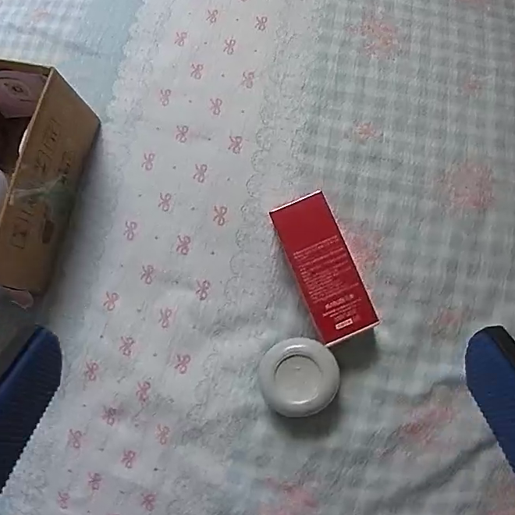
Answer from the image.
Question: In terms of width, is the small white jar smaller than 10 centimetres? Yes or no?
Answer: yes

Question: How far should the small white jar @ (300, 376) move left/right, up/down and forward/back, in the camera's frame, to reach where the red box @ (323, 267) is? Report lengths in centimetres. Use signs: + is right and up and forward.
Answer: [1.7, 7.0, 2.5]

